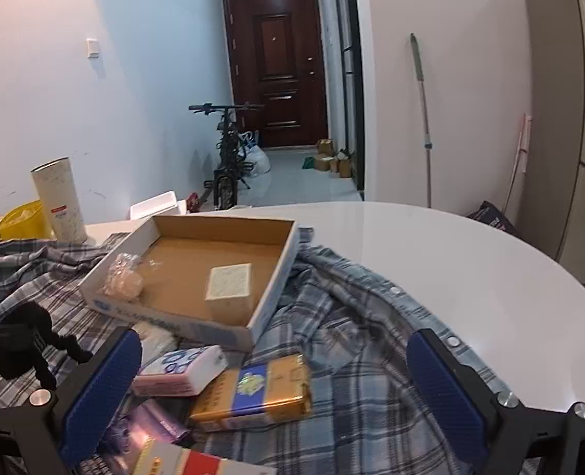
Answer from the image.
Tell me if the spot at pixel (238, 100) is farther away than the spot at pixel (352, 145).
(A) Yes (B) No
A
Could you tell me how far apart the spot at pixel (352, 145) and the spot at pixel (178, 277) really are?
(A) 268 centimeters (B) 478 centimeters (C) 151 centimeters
A
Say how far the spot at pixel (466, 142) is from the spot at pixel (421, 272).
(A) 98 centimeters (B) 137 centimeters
B
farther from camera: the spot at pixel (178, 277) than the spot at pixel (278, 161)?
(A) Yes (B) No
B
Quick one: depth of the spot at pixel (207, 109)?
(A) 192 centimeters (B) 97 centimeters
A
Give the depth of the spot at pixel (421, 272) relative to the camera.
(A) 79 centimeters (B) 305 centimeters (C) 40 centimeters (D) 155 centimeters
C
